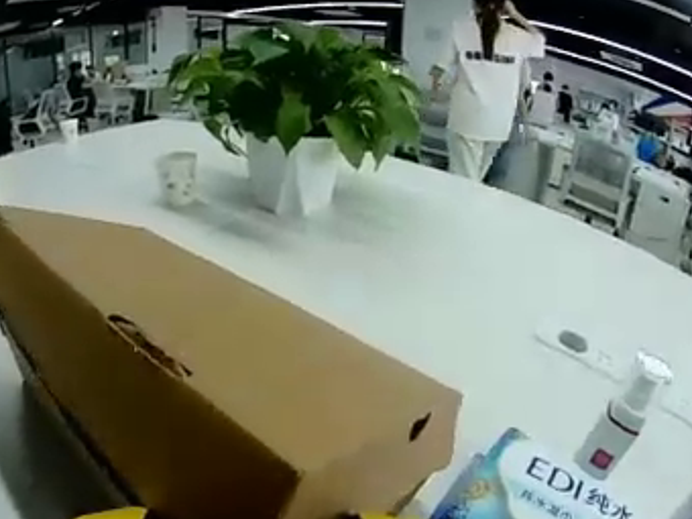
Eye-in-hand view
the point at (218,245) depth from viewpoint: 0.55 metres
closer: the point at (326,294) or the point at (426,117): The point at (326,294)
farther from viewpoint the point at (477,416) vs the point at (391,432): The point at (477,416)
the point at (351,198) camera range: 0.79 metres
depth of the point at (86,296): 0.12 metres
direct distance the point at (477,416)–the point at (426,117): 3.20 metres
the point at (86,296)–the point at (391,432) distance: 0.10 metres
